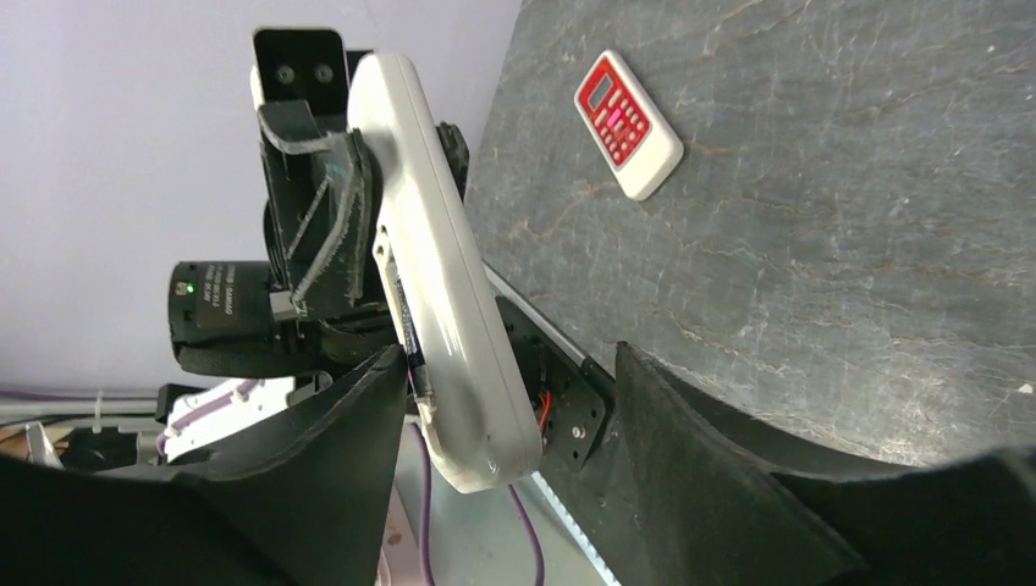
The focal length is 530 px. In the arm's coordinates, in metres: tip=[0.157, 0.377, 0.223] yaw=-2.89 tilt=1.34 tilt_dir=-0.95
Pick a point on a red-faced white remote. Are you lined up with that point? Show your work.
Red-faced white remote: pixel (642, 147)
Where the gripper would land, going straight down: (510, 355)
Offset right in the image ≈ -0.114 m (as if seen from straight overhead; perspective puts the point's pixel right of the landing spot)
Offset up in the image ≈ 0.180 m
Image right, in the arm's axes = (cos(yaw), sin(yaw)) = (cos(-2.89), sin(-2.89)) = (-0.969, -0.249)
Image up, in the arm's axes = (-sin(yaw), cos(yaw)) = (0.249, -0.969)
Move = offset right × image right + offset up × image up = -0.114 × (-0.969, -0.249) + 0.180 × (0.249, -0.969) = (0.155, -0.146) m
Target = tip + move = (0.157, 0.377) + (0.155, -0.146) = (0.312, 0.231) m
Distance to move = √(0.155² + (-0.146)²) = 0.213 m
Lined up (within 0.02 m)? 0.213 ≥ 0.02, so no
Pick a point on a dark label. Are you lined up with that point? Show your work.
Dark label: pixel (218, 310)
Where the gripper would land, going straight down: (510, 355)
Offset right in the image ≈ -0.191 m
Offset up in the image ≈ 0.042 m
Image right, in the arm's axes = (cos(yaw), sin(yaw)) = (cos(-2.89), sin(-2.89)) = (-0.969, -0.249)
Image up, in the arm's axes = (-sin(yaw), cos(yaw)) = (0.249, -0.969)
Move = offset right × image right + offset up × image up = -0.191 × (-0.969, -0.249) + 0.042 × (0.249, -0.969) = (0.196, 0.007) m
Target = tip + move = (0.157, 0.377) + (0.196, 0.007) = (0.353, 0.384) m
Distance to move = √(0.196² + 0.007²) = 0.196 m
Lined up (within 0.02 m)? 0.196 ≥ 0.02, so no
